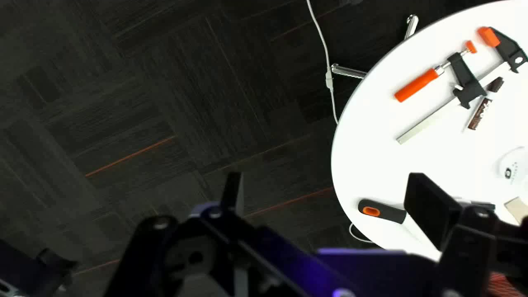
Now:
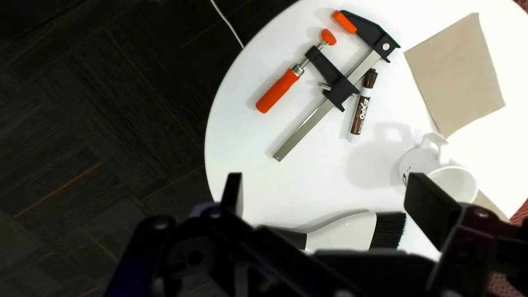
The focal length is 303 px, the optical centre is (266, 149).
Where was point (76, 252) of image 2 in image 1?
[133, 216]
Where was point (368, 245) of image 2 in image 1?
hidden
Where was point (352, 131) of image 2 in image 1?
[470, 126]
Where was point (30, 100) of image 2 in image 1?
[126, 71]
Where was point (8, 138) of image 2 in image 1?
[98, 103]
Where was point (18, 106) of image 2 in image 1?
[114, 76]
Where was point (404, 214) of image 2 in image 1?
[491, 205]
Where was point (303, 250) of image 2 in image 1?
[400, 225]
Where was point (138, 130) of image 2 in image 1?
[214, 111]
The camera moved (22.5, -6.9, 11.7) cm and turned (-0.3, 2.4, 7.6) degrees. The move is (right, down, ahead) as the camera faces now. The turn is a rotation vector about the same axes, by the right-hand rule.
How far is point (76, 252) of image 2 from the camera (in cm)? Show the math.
Match in image 1: (133, 216)
Lens distortion: small
Corrected for the turn = (133, 216) rotated by (0.3, -2.4, -7.6) degrees = (128, 234)
Parallax in x = 128 − 76 = 52 px
Pixels from centre = 128 − 266 = -138 px
Depth = (focal length × move right − pixels from centre × move ahead) / parallax = (303 × 22.5 − (-138) × 11.7) / 52 = (6817.5 − (-1614.6)) / 52 = 8432.1 / 52 = 162.2 cm
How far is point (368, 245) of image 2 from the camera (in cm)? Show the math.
Match in image 1: hidden, so can't triangulate
Depth by eye ≈ 57.6 cm
